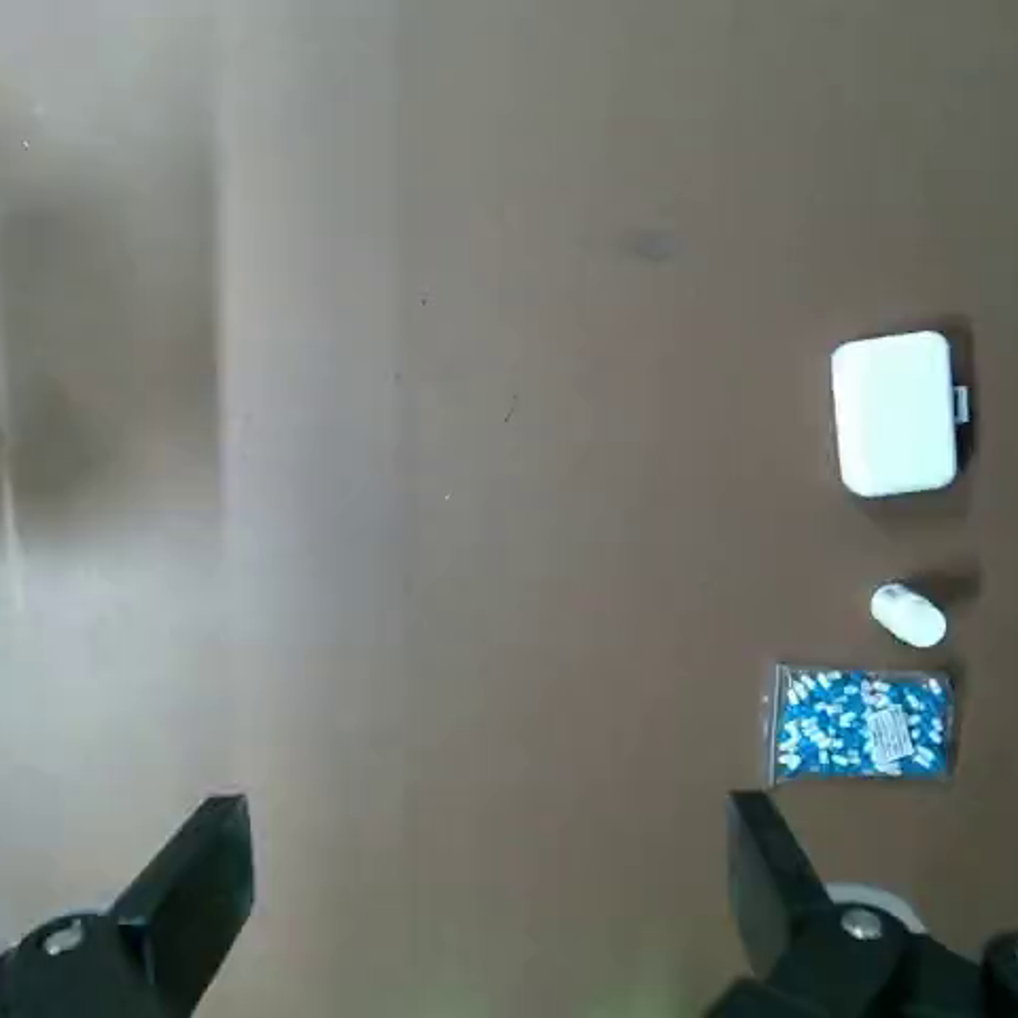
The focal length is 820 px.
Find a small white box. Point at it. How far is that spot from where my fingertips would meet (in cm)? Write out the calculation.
Where the fingertips would meet: pixel (496, 800), depth ≈ 15.6 cm
Small white box: pixel (889, 380), depth ≈ 55.8 cm
Ahead = object depth - fingertip depth = 55.8 - 15.6 = 40.2 cm
Right of the fingertips ≈ 24.6 cm
Down from the fingertips ≈ -14.5 cm
Straight-line distance = sqrt(ahead^2 + right^2 + down^2) = sqrt(40.2^2 + 24.6^2 + (-14.5)^2) = 49.3 cm
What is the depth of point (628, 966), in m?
0.665
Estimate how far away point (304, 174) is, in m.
0.574
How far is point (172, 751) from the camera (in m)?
0.644
